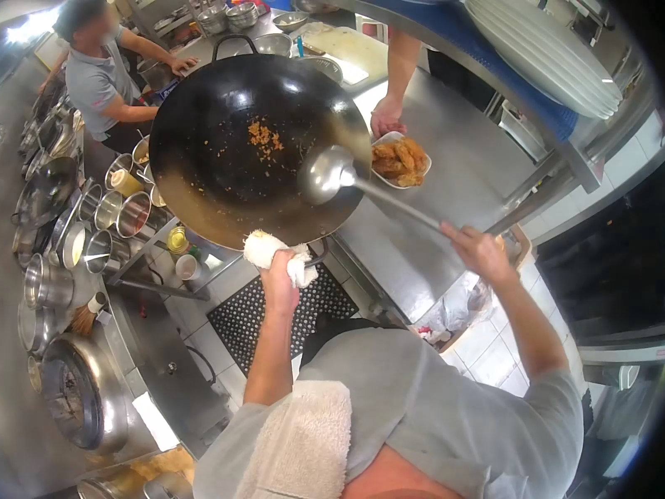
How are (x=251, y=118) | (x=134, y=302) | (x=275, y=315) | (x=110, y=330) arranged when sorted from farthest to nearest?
1. (x=134, y=302)
2. (x=110, y=330)
3. (x=251, y=118)
4. (x=275, y=315)

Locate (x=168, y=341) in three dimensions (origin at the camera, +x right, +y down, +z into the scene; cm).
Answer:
(-66.2, 38.4, 83.7)

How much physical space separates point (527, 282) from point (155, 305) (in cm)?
212.2

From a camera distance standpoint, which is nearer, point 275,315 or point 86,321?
point 275,315

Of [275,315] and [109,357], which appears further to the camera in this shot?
[109,357]

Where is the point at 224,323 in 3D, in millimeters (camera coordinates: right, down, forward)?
(-605, 422, 1308)

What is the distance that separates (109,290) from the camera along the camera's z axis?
0.627 meters

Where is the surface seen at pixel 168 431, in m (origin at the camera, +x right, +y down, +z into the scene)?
(-0.458, 0.544, 0.486)

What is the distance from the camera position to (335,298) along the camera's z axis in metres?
1.337

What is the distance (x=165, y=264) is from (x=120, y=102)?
3.657 ft

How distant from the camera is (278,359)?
1.290ft

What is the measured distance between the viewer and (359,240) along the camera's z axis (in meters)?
0.594

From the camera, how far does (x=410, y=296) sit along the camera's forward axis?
0.560 m

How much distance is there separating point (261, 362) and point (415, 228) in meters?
0.450

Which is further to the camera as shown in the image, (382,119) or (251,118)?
(382,119)

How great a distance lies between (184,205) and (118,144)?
95.5 centimetres

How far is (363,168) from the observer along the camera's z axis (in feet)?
1.744

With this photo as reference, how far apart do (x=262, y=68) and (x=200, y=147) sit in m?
0.231

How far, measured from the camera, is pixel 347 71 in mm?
692

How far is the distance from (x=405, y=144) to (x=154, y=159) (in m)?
0.543

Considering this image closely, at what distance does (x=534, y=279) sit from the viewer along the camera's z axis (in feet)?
4.283

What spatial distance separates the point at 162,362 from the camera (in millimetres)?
706

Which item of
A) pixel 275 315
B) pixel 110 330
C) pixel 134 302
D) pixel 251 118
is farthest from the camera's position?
pixel 134 302
